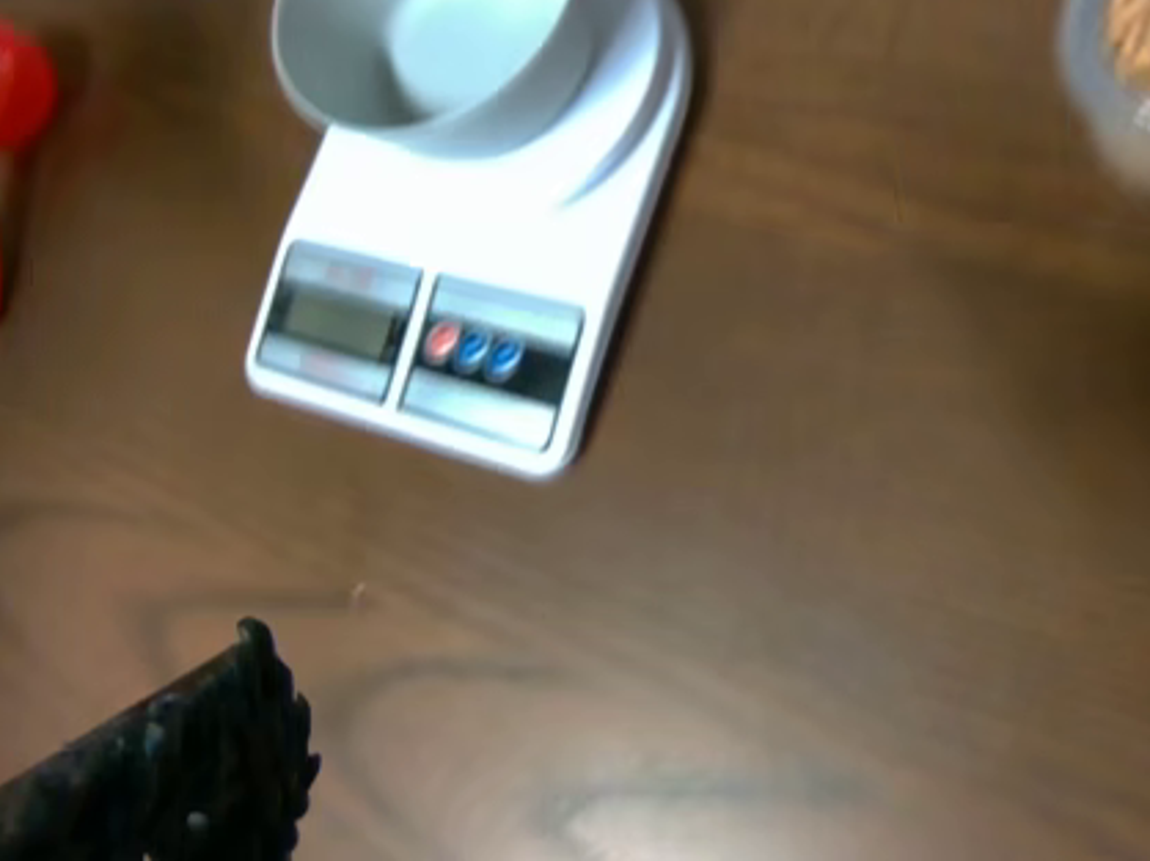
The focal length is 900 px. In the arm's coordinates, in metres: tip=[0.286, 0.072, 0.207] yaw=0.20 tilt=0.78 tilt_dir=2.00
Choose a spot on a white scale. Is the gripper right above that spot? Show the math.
White scale: pixel (447, 292)
Where the gripper would land: (854, 670)
Error right in the image ≈ -0.148 m
Error up in the image ≈ 0.138 m
Image right, in the arm's axes = (cos(yaw), sin(yaw)) = (cos(0.20), sin(0.20)) = (0.980, 0.199)
Image up, in the arm's axes = (-sin(yaw), cos(yaw)) = (-0.199, 0.980)
Move = error right × image right + error up × image up = -0.148 × (0.980, 0.199) + 0.138 × (-0.199, 0.980) = (-0.173, 0.106) m
Target = tip + move = (0.286, 0.072) + (-0.173, 0.106) = (0.113, 0.178) m
Length of the move = √((-0.173)² + 0.106²) = 0.203 m
Lined up (within 0.02 m)? 0.203 ≥ 0.02, so no
